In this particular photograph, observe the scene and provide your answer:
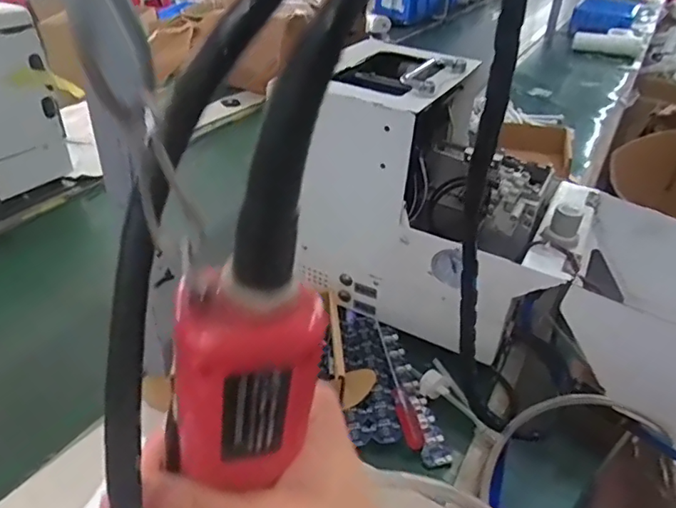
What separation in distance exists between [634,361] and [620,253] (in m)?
0.264

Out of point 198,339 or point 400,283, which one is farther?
point 400,283

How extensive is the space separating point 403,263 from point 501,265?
0.352ft

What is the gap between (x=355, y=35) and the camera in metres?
1.398

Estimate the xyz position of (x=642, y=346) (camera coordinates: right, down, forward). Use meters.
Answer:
(0.283, 0.086, 0.499)

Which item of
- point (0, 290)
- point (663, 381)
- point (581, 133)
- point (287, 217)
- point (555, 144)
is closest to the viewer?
point (287, 217)

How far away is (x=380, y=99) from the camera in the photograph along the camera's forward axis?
0.513 m

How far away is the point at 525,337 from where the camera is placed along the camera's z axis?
59.9 cm

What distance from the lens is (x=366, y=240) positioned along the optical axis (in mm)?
596

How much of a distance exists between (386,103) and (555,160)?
62.9cm

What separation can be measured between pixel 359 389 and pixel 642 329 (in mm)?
271

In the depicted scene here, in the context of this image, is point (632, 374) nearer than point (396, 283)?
Yes

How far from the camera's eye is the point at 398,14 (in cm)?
177.5

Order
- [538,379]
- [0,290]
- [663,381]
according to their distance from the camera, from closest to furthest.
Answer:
[663,381] → [538,379] → [0,290]

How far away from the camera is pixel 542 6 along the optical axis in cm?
244.7

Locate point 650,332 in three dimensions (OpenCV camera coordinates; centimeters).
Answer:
(28.4, 7.1, 48.8)

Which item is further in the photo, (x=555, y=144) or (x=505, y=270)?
(x=555, y=144)

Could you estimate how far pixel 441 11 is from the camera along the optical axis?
1.931 metres

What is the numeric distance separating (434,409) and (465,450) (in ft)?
0.163

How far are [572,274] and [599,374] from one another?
0.371 feet

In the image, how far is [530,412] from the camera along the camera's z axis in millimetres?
493

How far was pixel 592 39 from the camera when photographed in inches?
70.99

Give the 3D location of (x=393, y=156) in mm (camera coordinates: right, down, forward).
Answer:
(54, -95, 523)
